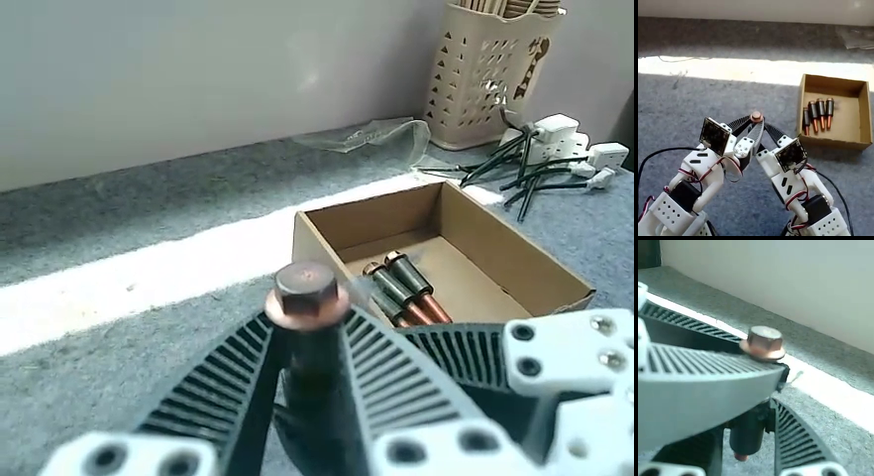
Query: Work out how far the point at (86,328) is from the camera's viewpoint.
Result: The depth of the point at (86,328) is 11.3 inches.
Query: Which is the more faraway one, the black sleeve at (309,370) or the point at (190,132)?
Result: Measured from the camera, the farther of the black sleeve at (309,370) and the point at (190,132) is the point at (190,132).
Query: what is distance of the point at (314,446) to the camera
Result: The camera is separated from the point at (314,446) by 5.1 inches.
